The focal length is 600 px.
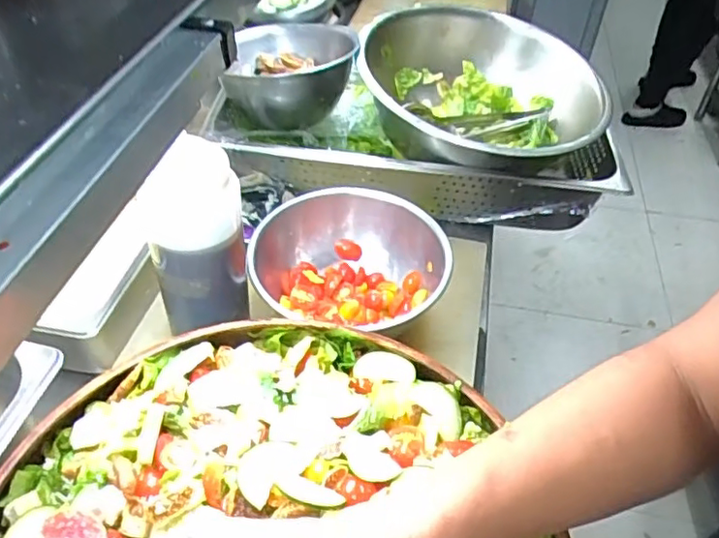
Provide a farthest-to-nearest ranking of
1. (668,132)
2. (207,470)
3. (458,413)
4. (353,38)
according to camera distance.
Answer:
1. (668,132)
2. (353,38)
3. (458,413)
4. (207,470)

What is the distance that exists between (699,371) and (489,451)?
4.98 inches

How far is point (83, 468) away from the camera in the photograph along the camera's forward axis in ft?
1.296

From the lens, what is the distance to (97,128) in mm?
332

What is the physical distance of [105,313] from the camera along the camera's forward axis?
20.73 inches

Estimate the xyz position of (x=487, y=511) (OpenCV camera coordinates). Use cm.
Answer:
(6.7, 12.6, 31.2)

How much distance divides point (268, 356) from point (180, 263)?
0.105 metres

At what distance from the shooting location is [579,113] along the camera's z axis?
89.4 centimetres

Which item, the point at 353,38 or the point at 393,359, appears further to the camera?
the point at 353,38

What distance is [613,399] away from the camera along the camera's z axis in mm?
354

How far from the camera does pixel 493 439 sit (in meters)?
0.351

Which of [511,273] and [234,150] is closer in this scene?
[234,150]

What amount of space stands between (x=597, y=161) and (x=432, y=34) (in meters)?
0.312

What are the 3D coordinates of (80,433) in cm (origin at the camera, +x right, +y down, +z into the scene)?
(-19.3, 11.5, 41.6)

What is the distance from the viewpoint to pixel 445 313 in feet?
2.081

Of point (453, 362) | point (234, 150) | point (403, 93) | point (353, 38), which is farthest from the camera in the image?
point (403, 93)

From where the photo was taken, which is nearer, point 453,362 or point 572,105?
point 453,362

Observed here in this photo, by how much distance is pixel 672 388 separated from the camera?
35.1 centimetres

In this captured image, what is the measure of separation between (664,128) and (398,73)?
2.136 meters

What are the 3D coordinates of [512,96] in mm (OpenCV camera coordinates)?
(228, -259, 900)

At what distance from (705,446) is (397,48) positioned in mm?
654

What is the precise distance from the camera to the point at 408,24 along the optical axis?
84.7 cm

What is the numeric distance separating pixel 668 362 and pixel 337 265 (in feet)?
1.254
